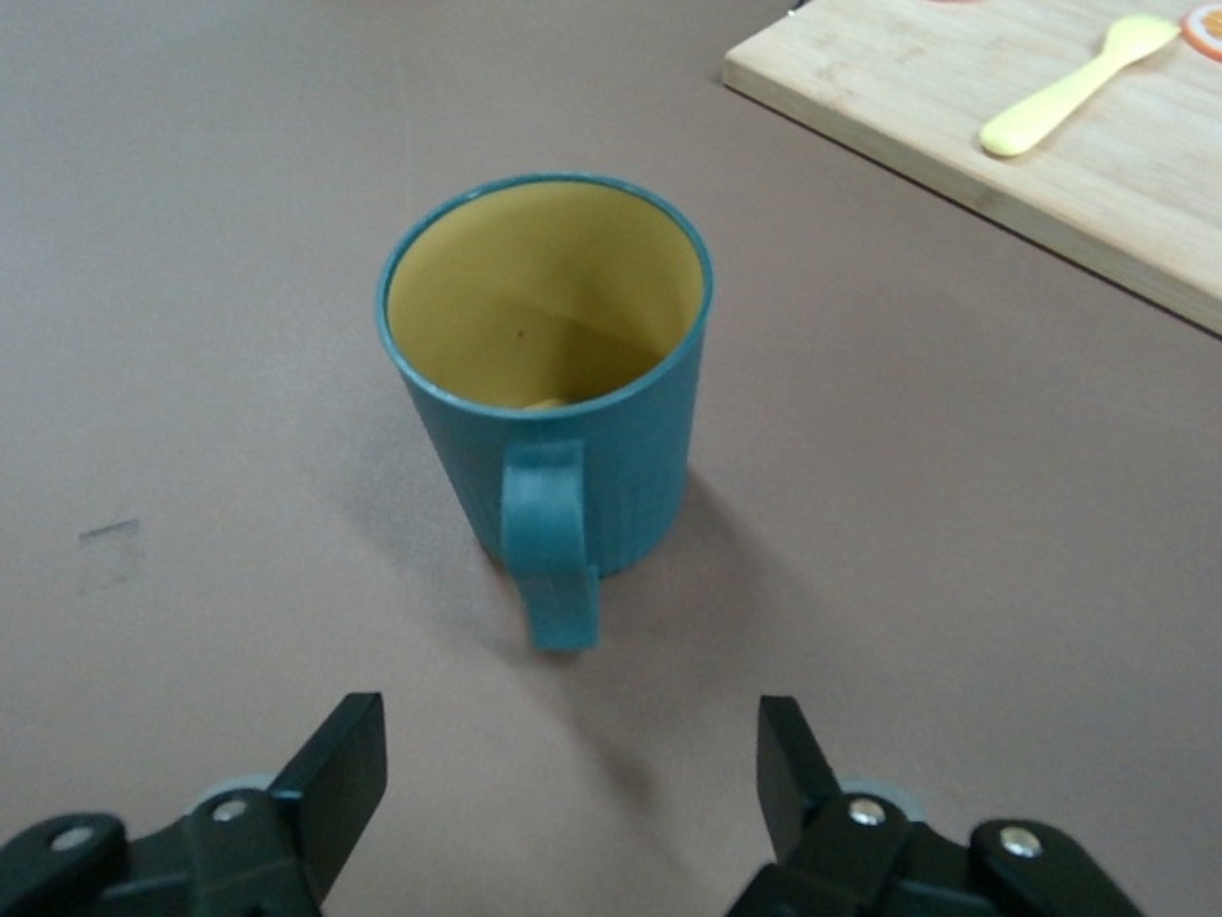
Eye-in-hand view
Compared to 200 mm, is the cup wider? (yes/no)
no
What would a ruler say the cup is, lengthwise? Roughly is fine. Reply in plain English.
Maybe 115 mm.
